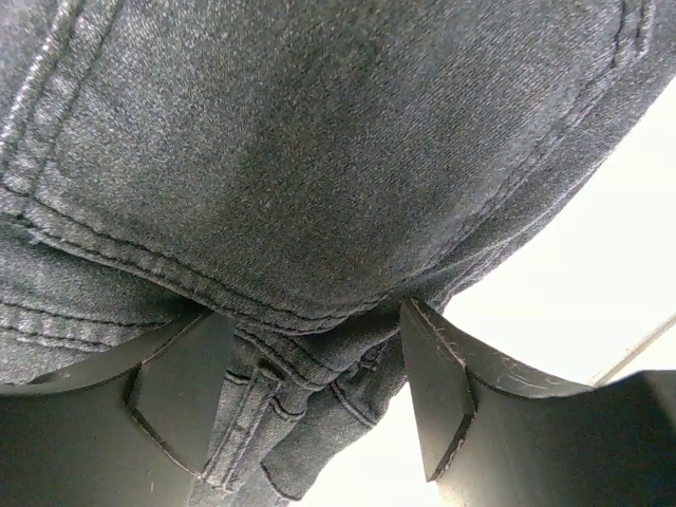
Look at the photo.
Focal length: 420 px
If I'm looking through this camera, how far away is the spot at pixel 163,98? Tell me briefly. 94 millimetres.
What's the camera's distance to the spot at pixel 212,116? Tell me briefly. It's about 97 millimetres away.
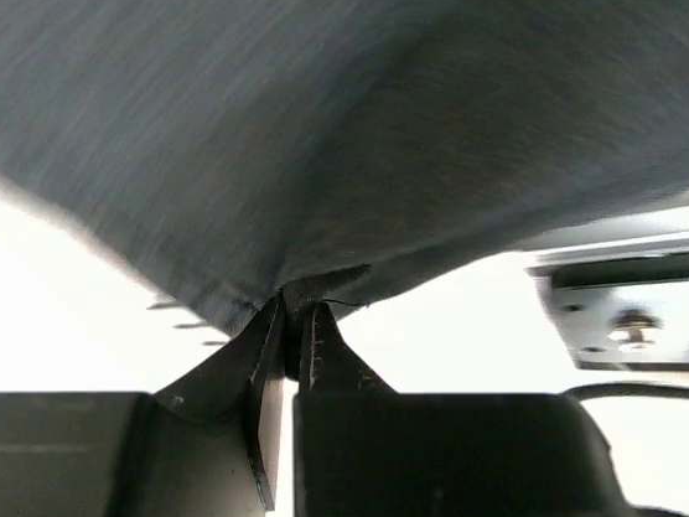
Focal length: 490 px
If I'm looking through this camera, how far away is the spot at pixel 247,160? Tell me briefly. 150 millimetres.
What's the camera's distance to the spot at pixel 81,22? Tell me briefly. It's about 120 millimetres away.
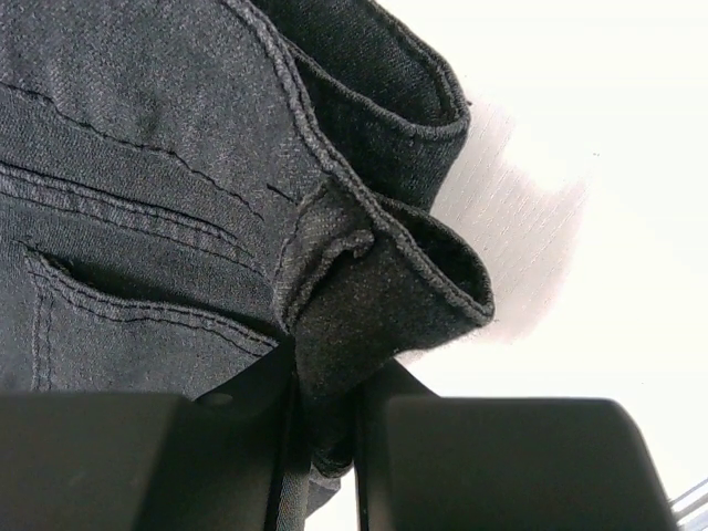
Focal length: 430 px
If I'm looking through this camera, how far away is the spot at pixel 538,323? Tell me briefly. 146 millimetres.
What's the camera's distance to the spot at pixel 559,281? Tell me briefly. It's about 137 millimetres away.
